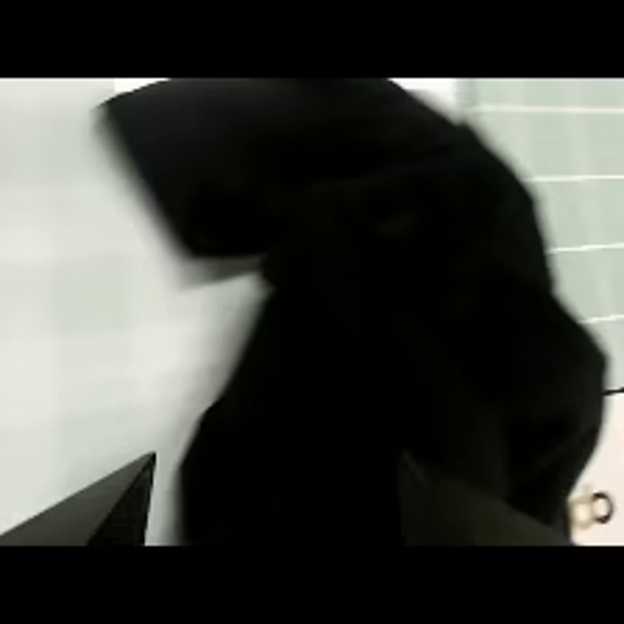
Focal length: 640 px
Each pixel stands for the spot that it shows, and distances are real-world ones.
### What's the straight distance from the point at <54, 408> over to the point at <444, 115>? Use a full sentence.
A string stretched from the point at <54, 408> to the point at <444, 115> would measure 311 millimetres.

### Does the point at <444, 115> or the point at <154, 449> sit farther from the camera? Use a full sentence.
In this photo, of the point at <444, 115> and the point at <154, 449>, the more distant one is the point at <444, 115>.

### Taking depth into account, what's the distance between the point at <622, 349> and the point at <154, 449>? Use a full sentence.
Going straight from the point at <622, 349> to the point at <154, 449> covers 333 millimetres.

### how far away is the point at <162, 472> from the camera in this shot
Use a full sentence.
Judging by eye, the point at <162, 472> is 346 millimetres from the camera.

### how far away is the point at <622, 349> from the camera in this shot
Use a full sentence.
The camera depth at the point at <622, 349> is 452 millimetres.

